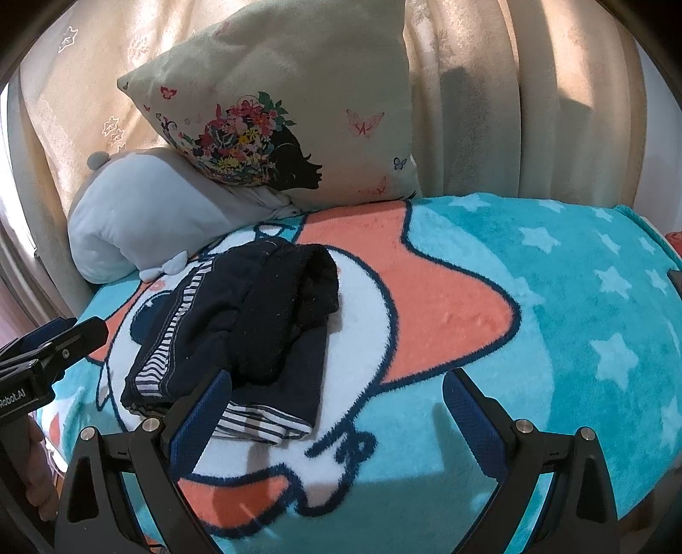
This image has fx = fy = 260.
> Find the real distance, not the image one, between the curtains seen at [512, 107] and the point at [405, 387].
378 millimeters
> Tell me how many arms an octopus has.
An octopus has eight arms.
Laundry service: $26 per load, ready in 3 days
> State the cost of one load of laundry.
One load of laundry costs $26.
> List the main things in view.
Pillows, folded dark clothing, patterned blanket, curtains, gripper
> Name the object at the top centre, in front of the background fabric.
A pillow with a floral-haired silhouette
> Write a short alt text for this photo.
Robot gripper facing folded clothing on a bed
